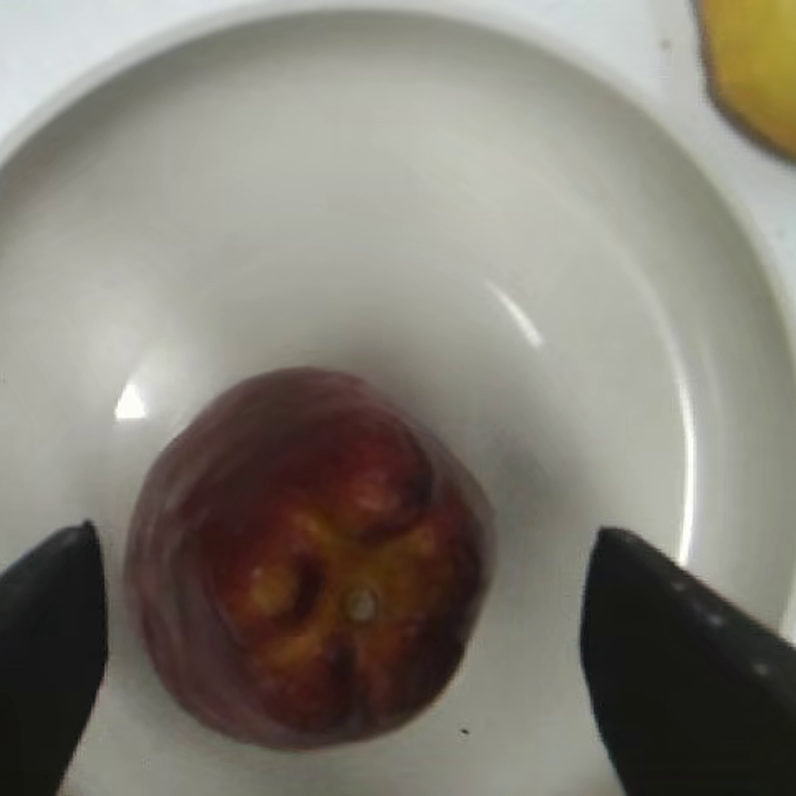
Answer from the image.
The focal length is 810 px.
Q: Estimate depth: the plate at (622,264).
A: 22 cm
Q: Calculate the tool-frame translation, excluding approach, that aligns the gripper with the plate at (622,264).
A: 7 cm to the right; 2 cm up
